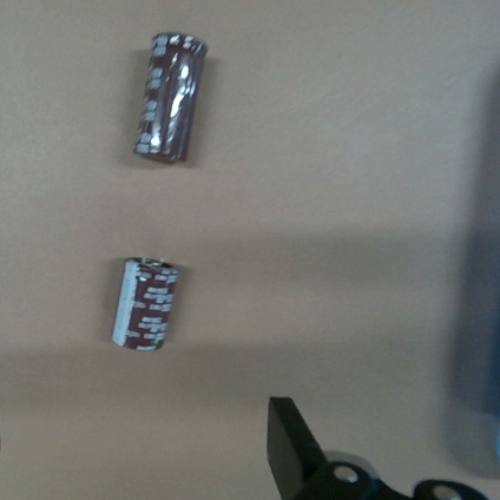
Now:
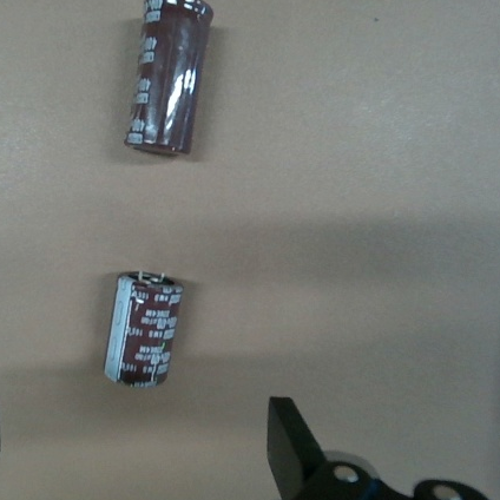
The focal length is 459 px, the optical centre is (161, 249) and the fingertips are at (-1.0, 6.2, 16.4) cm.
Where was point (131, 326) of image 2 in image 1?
[135, 300]
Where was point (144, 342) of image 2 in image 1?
[146, 313]
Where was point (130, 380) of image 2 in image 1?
[134, 344]
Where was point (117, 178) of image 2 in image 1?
[125, 180]
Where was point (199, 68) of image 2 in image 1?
[195, 93]
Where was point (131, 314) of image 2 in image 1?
[136, 290]
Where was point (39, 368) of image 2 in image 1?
[55, 338]
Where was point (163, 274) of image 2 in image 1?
[162, 259]
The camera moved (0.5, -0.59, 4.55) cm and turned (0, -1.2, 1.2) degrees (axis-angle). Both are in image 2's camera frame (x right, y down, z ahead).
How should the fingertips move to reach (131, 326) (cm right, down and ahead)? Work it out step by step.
Match in image 1: (135, 300)
Lens distortion: small
Corrected for the turn = (135, 300) rotated by (0, 1.2, -1.2) degrees = (146, 300)
Parallax in y = 300 - 326 = -26 px
Pixels from centre = 300 - 249 = 51 px
Depth = (focal length * move down - pixels from centre * move ahead) / parallax = (459 * (-0.59) - 51 * 4.55) / (-26) = (-270.81 - 232.05) / (-26) = -502.86 / (-26) = 19.3 cm
Right of the camera = (x - centre x) * depth / focal length = (131 - 161) * 19.3 / 459 = -1.3 cm
Down from the camera = (y - centre y) * depth / focal length = (326 - 249) * 19.3 / 459 = 3.2 cm
Offset = (right, down, depth) - fingertips = (-1.3, 3.2, 19.3) - (-1.0, 6.2, 16.4) = (-0.3, -3.0, 2.9) cm
Would the fingertips close on that exact spot? no
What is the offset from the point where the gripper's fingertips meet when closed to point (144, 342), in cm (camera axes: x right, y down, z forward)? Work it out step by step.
Match in image 1: (146, 313)
Lens distortion: small
Corrected for the turn = (146, 313) rotated by (0, 1.2, -1.2) degrees = (157, 313)
Parallax in y = 313 - 342 = -29 px
Pixels from centre = 313 - 249 = 64 px
Depth = (focal length * move down - pixels from centre * move ahead) / parallax = (459 * (-0.59) - 64 * 4.55) / (-29) = (-270.81 - 291.2) / (-29) = -562.01 / (-29) = 19.4 cm
Right of the camera = (x - centre x) * depth / focal length = (144 - 161) * 19.4 / 459 = -0.7 cm
Down from the camera = (y - centre y) * depth / focal length = (342 - 249) * 19.4 / 459 = 3.9 cm
Offset = (right, down, depth) - fingertips = (-0.7, 3.9, 19.4) - (-1.0, 6.2, 16.4) = (0.3, -2.3, 3.0) cm
Would the fingertips close on that exact spot? no
